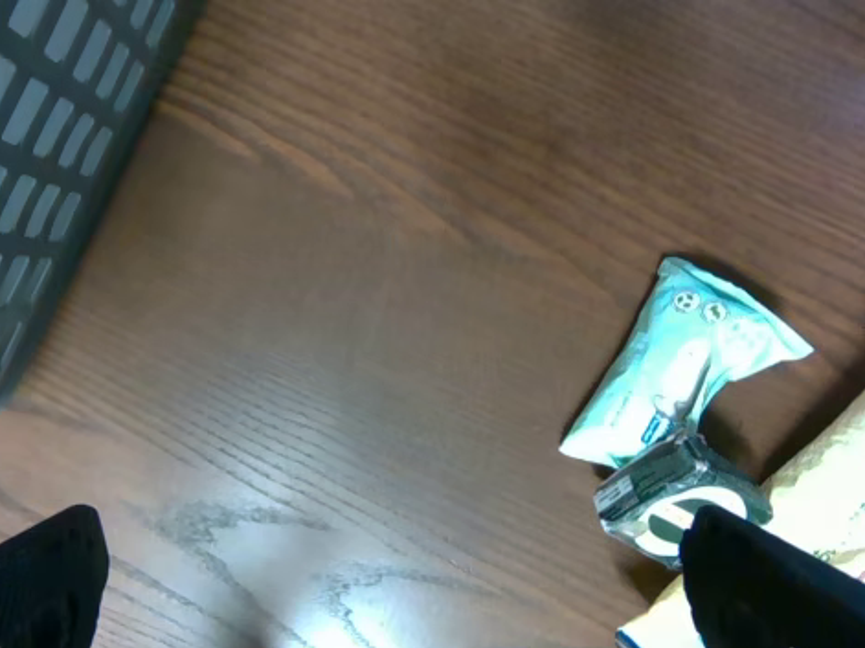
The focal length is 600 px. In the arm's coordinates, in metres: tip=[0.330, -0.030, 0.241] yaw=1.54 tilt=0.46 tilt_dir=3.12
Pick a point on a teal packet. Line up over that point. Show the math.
Teal packet: pixel (707, 338)
Spot straight below the gripper: (385, 393)
Error right in the image ≈ 0.168 m
Error up in the image ≈ 0.034 m
Image right, in the arm's axes = (cos(yaw), sin(yaw)) = (cos(1.54), sin(1.54)) = (0.031, 1.000)
Image up, in the arm's axes = (-sin(yaw), cos(yaw)) = (-1.000, 0.031)
Move = error right * image right + error up * image up = 0.168 * (0.031, 1.000) + 0.034 * (-1.000, 0.031) = (-0.029, 0.169) m
Goal = tip + move = (0.330, -0.030) + (-0.029, 0.169) = (0.301, 0.139) m
Distance to move = sqrt((-0.029)^2 + 0.169^2) = 0.171 m
Already lined up (within 0.02 m)? 0.171 >= 0.02, so no
